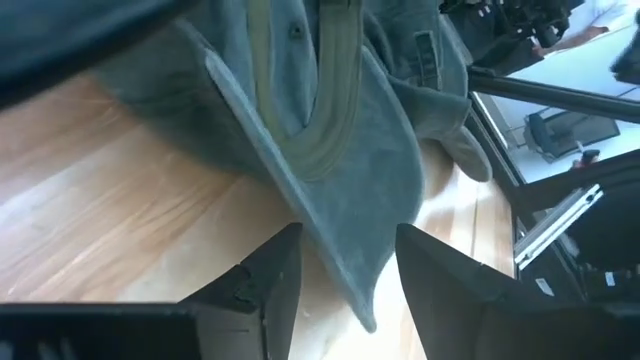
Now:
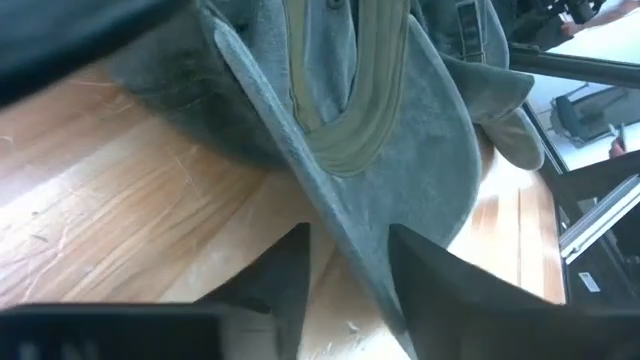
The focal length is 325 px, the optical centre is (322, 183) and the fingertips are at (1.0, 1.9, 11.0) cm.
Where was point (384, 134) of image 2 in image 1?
[341, 147]
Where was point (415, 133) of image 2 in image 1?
[368, 147]
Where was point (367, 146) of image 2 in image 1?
[327, 157]
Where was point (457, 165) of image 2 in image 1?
[405, 176]
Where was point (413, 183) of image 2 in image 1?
[367, 190]
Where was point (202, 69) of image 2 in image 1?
[192, 86]
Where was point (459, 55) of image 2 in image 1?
[418, 77]
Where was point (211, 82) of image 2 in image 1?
[199, 96]
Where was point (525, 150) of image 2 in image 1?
[475, 164]
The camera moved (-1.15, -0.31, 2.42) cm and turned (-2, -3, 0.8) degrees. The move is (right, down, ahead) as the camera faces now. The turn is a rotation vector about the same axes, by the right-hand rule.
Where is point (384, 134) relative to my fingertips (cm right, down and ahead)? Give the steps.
Match in image 1: (341, 147)
Lens distortion: small
Without the rotation = (341, 147) rotated by (2, 3, -0.8) degrees = (358, 135)
Shift in x = 358 - 384 = -26 px
Pixels from centre = 358 - 322 = 36 px
Depth = (focal length * move right - pixels from centre * move ahead) / shift = (325 * (-1.15) - 36 * 2.42) / (-26) = (-373.75 - 87.12) / (-26) = -460.87 / (-26) = 17.7 cm
Right of the camera = (x - centre x) * depth / focal length = (384 - 322) * 17.7 / 325 = 3.4 cm
Down from the camera = (y - centre y) * depth / focal length = (134 - 183) * 17.7 / 325 = -2.7 cm
Offset = (right, down, depth) - fingertips = (3.4, -2.7, 17.7) - (1.0, 1.9, 11.0) = (2.4, -4.6, 6.7) cm
Between the fingers? no
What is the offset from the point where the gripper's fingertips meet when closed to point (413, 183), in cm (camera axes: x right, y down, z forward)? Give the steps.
Match in image 1: (367, 190)
Lens distortion: small
Without the rotation = (367, 190) rotated by (2, 3, -0.8) degrees = (384, 178)
Shift in x = 384 - 413 = -29 px
Pixels from centre = 384 - 322 = 62 px
Depth = (focal length * move right - pixels from centre * move ahead) / shift = (325 * (-1.15) - 62 * 2.42) / (-29) = (-373.75 - 150.04) / (-29) = -523.79 / (-29) = 18.1 cm
Right of the camera = (x - centre x) * depth / focal length = (413 - 322) * 18.1 / 325 = 5.1 cm
Down from the camera = (y - centre y) * depth / focal length = (183 - 183) * 18.1 / 325 = 0.0 cm
Offset = (right, down, depth) - fingertips = (5.1, 0.0, 18.1) - (1.0, 1.9, 11.0) = (4.1, -1.9, 7.1) cm
Between the fingers? no
